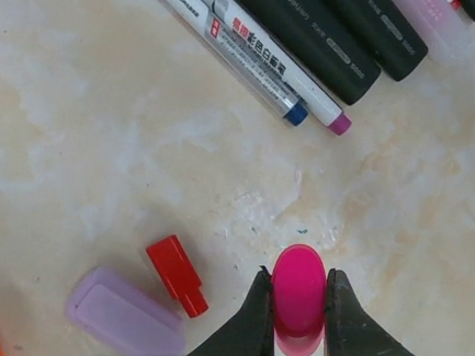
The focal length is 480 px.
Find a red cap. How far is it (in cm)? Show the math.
Pixel: (166, 252)
Edges: (160, 241), (199, 315)
Size in the image = √((199 − 160)² + (315 − 241)²) = 84 px
Real size ≈ 3.4 cm
Depth = focal length × real size ÷ size in the image = 480 × 3.4 ÷ 84 = 19.4 cm
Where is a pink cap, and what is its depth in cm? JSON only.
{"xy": [298, 275], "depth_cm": 12.6}
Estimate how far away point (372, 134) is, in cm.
23.0
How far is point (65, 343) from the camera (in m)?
0.184
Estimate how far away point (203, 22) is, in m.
0.195
